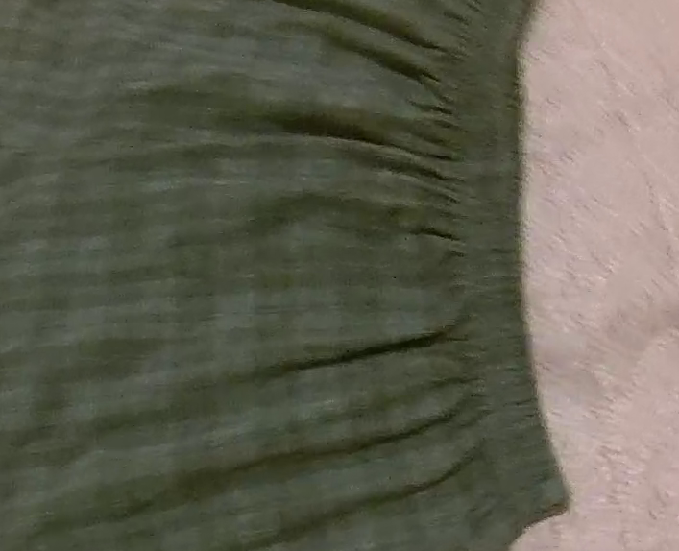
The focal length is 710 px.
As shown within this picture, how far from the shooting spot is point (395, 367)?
0.28 m

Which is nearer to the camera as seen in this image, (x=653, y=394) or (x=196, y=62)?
(x=653, y=394)

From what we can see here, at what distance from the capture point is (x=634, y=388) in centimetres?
26.9

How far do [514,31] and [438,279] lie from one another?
124 millimetres

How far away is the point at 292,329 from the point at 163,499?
0.09 metres

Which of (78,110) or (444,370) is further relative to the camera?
(78,110)

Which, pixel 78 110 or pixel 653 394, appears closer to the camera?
pixel 653 394

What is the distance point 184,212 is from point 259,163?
0.04m

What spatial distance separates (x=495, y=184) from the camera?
11.57 inches

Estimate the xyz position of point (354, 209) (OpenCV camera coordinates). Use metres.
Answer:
(0.006, -0.027, 0.299)

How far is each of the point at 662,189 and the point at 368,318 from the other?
141 millimetres

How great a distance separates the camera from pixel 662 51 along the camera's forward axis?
0.33 m

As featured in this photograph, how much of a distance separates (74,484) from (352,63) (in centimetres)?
22.2

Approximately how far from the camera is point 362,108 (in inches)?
12.10

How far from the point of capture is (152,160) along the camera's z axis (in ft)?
1.07

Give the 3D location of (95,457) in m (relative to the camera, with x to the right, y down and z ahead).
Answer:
(-0.104, 0.074, 0.289)

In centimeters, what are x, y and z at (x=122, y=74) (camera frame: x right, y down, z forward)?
(-10.7, -10.5, 34.9)

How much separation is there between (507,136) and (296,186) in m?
0.09

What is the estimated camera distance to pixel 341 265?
29.7cm

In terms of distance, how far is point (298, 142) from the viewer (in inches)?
12.22

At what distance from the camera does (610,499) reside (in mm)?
256
